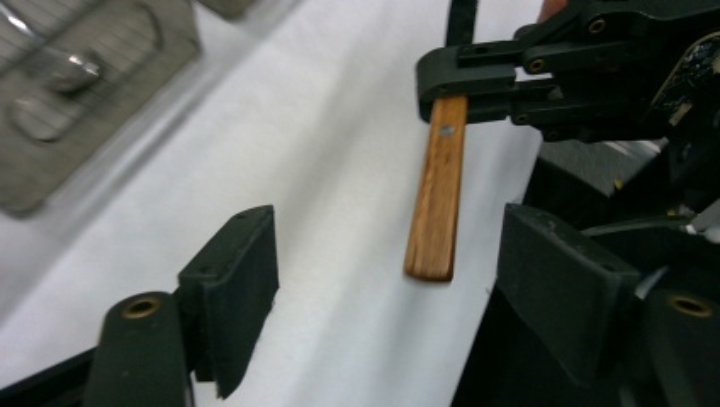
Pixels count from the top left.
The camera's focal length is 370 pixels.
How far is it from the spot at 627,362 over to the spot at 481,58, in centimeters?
~13.0 cm
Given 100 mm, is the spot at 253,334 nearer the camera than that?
Yep
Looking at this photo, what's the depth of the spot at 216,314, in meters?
Around 0.068 m.
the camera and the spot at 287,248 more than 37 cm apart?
Nope
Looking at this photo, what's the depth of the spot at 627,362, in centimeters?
Looks like 6.7 cm.
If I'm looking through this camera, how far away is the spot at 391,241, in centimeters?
About 22.8 cm from the camera.
